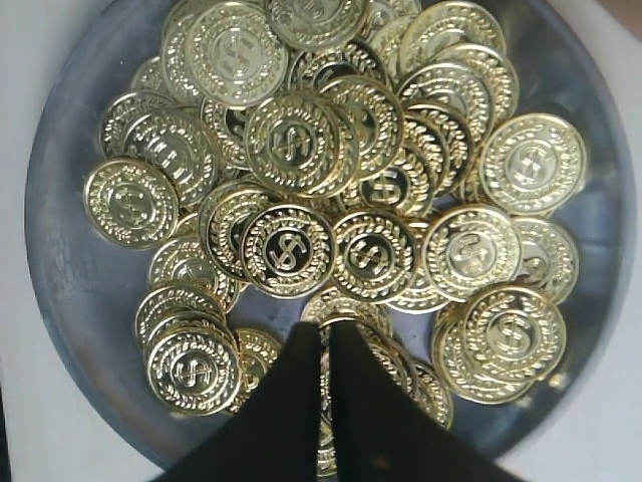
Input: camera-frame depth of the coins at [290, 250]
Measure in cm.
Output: 16.1 cm
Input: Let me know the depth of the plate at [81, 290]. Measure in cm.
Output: 17.3 cm
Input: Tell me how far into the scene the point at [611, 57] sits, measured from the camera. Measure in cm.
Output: 16.2 cm
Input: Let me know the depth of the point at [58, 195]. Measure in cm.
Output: 16.8 cm
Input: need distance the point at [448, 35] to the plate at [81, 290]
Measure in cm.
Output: 14.9 cm
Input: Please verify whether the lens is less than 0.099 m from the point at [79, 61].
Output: no
